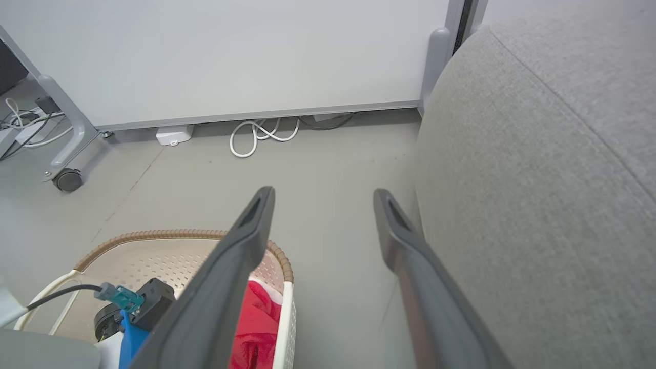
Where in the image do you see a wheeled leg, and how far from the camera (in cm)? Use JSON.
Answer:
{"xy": [67, 180], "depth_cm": 62.9}

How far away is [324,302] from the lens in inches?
15.99

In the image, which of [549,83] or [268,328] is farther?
[268,328]

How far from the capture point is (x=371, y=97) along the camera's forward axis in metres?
0.62

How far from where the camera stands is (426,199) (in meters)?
0.32

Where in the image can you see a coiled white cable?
[261, 134]

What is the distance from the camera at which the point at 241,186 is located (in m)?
0.60

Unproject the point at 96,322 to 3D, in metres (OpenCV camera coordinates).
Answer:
(-0.247, 0.150, 0.255)

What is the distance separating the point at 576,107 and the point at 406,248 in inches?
5.85

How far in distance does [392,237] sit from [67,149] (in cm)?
92.4

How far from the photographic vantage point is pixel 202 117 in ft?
2.23

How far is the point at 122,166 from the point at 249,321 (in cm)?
66.5

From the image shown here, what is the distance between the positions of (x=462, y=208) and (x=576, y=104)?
0.10 meters

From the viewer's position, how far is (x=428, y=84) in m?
0.58

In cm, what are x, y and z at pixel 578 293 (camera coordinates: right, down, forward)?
(11.3, 5.0, 10.5)

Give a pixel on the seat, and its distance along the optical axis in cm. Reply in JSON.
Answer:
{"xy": [538, 180], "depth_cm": 14.0}

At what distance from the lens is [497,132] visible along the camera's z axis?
0.590ft

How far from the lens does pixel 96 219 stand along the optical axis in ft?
1.88

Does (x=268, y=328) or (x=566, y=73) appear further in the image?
(x=268, y=328)

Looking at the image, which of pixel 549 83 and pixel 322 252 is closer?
pixel 549 83

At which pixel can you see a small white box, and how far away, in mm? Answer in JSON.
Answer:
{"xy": [174, 134], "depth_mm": 727}
